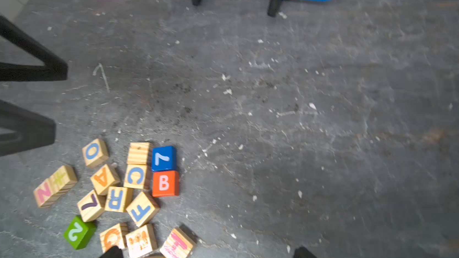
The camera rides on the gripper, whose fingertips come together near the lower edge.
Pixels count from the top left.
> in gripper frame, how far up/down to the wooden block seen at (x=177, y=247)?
99mm down
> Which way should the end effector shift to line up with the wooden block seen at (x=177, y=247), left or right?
left
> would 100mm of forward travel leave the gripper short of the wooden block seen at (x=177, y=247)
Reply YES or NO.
NO
